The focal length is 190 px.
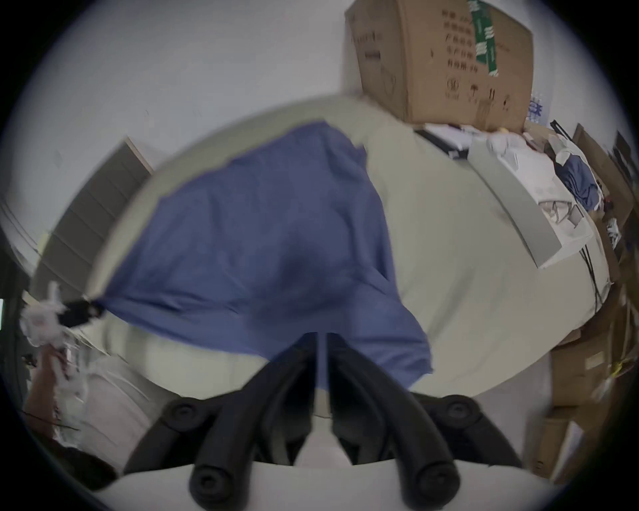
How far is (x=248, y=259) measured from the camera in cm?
26.6

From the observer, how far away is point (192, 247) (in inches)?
12.13

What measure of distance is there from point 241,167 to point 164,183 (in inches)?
20.82

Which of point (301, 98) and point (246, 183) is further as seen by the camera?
point (301, 98)

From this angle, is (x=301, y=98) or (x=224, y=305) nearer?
(x=224, y=305)

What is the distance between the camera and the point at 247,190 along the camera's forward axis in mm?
358

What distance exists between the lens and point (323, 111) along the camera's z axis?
1.863ft

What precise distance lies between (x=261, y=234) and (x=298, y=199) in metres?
0.09

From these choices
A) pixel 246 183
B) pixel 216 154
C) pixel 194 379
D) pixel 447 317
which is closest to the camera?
pixel 447 317

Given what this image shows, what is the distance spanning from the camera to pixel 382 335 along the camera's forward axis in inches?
6.84

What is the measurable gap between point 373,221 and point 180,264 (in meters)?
0.34

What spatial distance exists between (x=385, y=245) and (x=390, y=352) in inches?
5.03

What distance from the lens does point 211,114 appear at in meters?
0.77

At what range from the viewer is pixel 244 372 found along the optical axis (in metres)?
0.20

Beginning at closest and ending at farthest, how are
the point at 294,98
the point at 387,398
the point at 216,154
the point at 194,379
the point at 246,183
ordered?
the point at 387,398, the point at 194,379, the point at 246,183, the point at 216,154, the point at 294,98

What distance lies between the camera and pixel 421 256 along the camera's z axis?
0.22 meters

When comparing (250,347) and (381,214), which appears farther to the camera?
(381,214)

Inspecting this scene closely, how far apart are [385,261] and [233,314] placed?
20.5 centimetres

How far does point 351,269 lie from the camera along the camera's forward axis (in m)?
0.22

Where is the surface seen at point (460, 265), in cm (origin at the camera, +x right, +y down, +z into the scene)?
(18.1, 1.2, 19.9)

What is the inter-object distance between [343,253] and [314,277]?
0.156 ft

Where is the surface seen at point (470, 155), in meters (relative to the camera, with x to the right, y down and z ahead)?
(0.327, -0.217, 0.286)

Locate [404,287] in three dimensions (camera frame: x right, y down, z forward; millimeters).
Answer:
(99, 37, 204)
